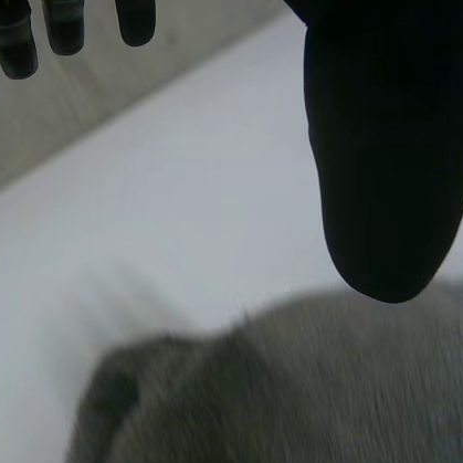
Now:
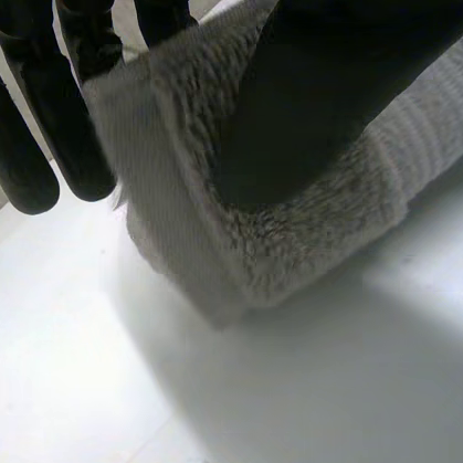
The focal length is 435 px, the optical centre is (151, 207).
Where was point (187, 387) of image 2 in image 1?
out of view
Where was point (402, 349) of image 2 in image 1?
out of view
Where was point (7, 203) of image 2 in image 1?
out of view
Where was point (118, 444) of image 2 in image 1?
out of view
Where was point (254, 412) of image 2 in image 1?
out of view
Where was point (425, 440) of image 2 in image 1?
out of view
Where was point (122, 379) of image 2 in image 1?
out of view
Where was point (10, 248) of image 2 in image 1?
out of view
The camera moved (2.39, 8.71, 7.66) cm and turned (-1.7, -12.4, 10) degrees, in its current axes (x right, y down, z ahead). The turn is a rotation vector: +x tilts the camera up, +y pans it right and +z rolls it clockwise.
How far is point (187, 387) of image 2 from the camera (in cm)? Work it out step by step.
In image 1: out of view, so can't triangulate
Depth by eye ≈ 17.6 cm
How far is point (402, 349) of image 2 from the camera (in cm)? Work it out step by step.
In image 1: out of view, so can't triangulate
Depth by eye ≈ 13.1 cm
